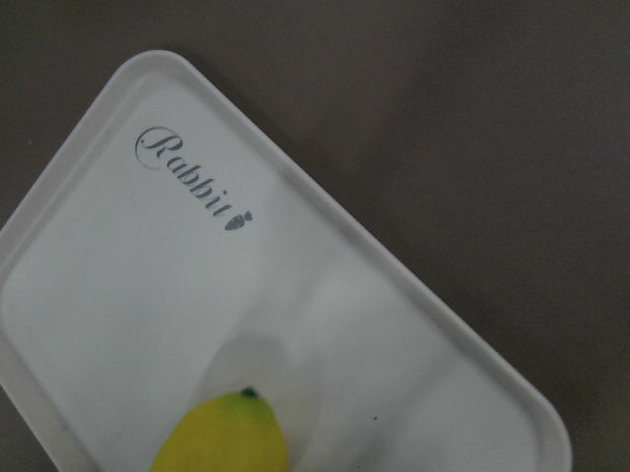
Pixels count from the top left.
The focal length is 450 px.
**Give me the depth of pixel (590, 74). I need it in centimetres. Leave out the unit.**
20.2

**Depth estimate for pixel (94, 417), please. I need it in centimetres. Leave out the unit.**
27.0

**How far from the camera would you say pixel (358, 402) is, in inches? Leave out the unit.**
8.9

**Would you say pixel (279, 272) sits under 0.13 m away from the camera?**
No

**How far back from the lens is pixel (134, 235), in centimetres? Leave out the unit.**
26.8

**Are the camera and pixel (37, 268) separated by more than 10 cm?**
Yes

